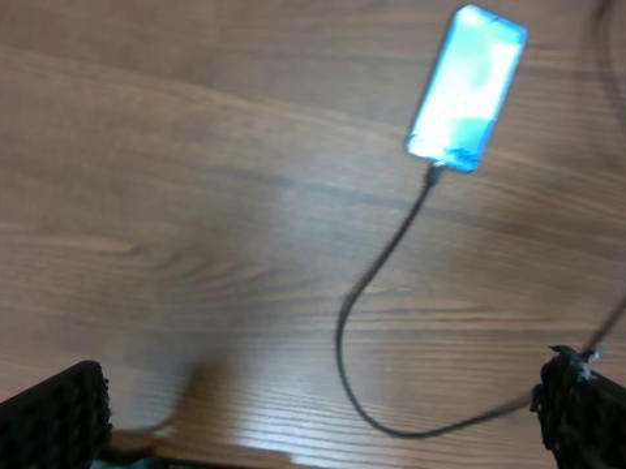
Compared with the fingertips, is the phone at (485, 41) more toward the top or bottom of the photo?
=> top
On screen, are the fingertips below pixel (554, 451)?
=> no
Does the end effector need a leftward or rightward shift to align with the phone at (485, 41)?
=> right
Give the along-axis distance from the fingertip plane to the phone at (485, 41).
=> 39.6 centimetres
